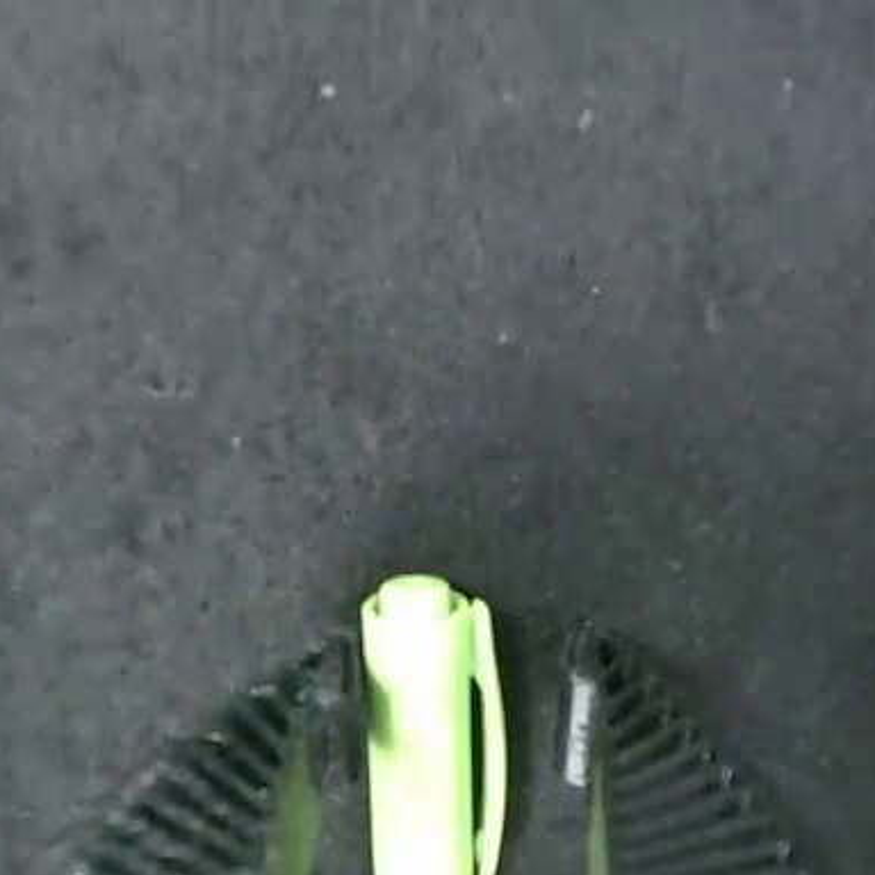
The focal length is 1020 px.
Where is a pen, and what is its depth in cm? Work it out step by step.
Position in the image: (427, 636)
Endpoints: (373, 837), (503, 832)
Apparent size = sqrt((503 - 373)^2 + (837 - 832)^2) = 130 px
True size: about 1.6 cm
Distance = focal length * true size / apparent size = 1020 * 1.6 / 130 = 12.6 cm
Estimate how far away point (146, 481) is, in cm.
11.4
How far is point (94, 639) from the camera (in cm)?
12.0
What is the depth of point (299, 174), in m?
0.104
